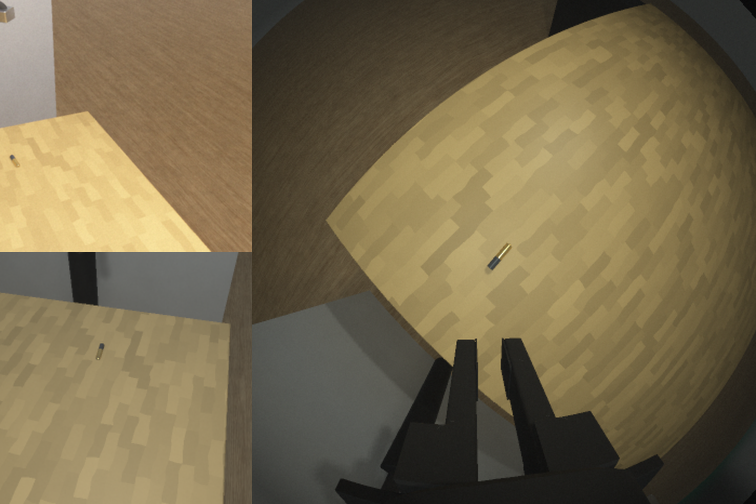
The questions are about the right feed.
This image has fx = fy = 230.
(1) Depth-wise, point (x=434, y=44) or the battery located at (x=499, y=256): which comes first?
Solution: The battery located at (x=499, y=256).
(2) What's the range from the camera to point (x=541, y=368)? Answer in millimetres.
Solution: About 337 mm.
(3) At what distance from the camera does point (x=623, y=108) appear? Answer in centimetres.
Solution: About 35.7 cm.
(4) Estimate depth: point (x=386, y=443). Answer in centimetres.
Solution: About 36.5 cm.
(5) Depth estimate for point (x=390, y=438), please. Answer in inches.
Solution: About 15.3 in.
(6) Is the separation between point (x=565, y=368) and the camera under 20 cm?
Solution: No.
